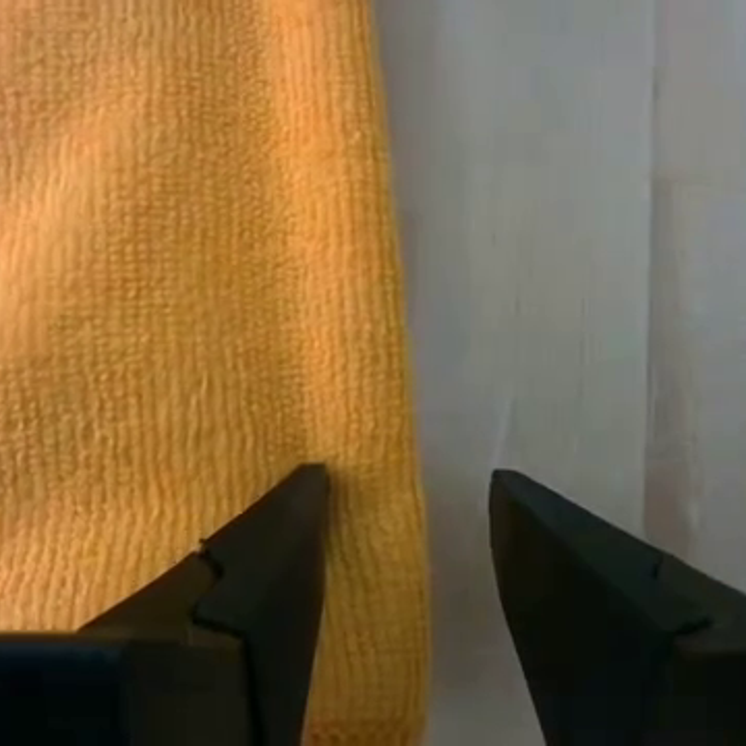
How should the jaws travel relative to themselves to get to the yellow towel at (40, 282) in inches? A rough figure will do. left by 2 in, up by 1 in, forward by 0 in
